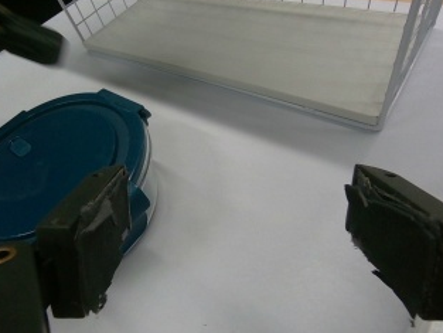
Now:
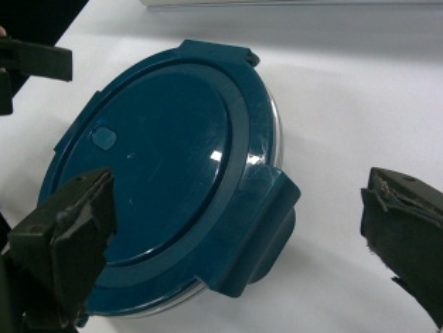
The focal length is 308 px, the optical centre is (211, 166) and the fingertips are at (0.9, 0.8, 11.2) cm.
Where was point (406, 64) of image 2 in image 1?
[253, 138]
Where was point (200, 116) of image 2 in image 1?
[97, 144]
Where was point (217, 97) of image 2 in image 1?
[113, 133]
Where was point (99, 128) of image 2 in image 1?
[18, 139]
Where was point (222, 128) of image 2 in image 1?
[110, 154]
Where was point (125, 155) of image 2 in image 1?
[34, 162]
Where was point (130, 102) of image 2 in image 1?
[49, 124]
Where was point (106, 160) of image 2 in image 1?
[18, 164]
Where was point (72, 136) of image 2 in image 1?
out of view
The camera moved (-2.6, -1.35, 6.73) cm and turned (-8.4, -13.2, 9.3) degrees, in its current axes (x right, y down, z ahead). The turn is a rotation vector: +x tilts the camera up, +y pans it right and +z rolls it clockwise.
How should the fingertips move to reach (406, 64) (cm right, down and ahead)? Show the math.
Same point in image 1: (253, 138)
Lens distortion: small
With the camera's turn undone = (253, 138) rotated by (8.4, 13.2, -9.3) degrees = (321, 75)
Shift in x = 321 - 406 = -85 px
Pixels from centre = 321 - 211 = 110 px
Depth = (focal length * move right - pixels from centre * move ahead) / shift = (308 * (-2.6) - 110 * 6.73) / (-85) = (-800.8 - 740.3) / (-85) = -1541.1 / (-85) = 18.1 cm
Right of the camera ≈ 11.6 cm
Down from the camera ≈ -6.1 cm
From the fingertips = (right, down, depth) - fingertips = (11.6, -6.1, 18.1) - (0.9, 0.8, 11.2) = (10.7, -6.9, 6.9) cm
Between the fingers? no
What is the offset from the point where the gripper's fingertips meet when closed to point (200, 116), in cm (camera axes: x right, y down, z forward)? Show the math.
Same point in image 1: (97, 144)
Lens distortion: small
With the camera's turn undone = (97, 144) rotated by (8.4, 13.2, -9.3) degrees = (166, 113)
Shift in x = 166 - 200 = -34 px
Pixels from centre = 166 - 211 = -45 px
Depth = (focal length * move right - pixels from centre * move ahead) / shift = (308 * (-2.6) - (-45) * 6.73) / (-34) = (-800.8 - (-302.85)) / (-34) = -497.95 / (-34) = 14.6 cm
Right of the camera = (x - centre x) * depth / focal length = (200 - 211) * 14.6 / 308 = -0.5 cm
Down from the camera = (y - centre y) * depth / focal length = (116 - 166) * 14.6 / 308 = -2.4 cm
From the fingertips = (right, down, depth) - fingertips = (-0.5, -2.4, 14.6) - (0.9, 0.8, 11.2) = (-1.4, -3.2, 3.4) cm
Between the fingers? no
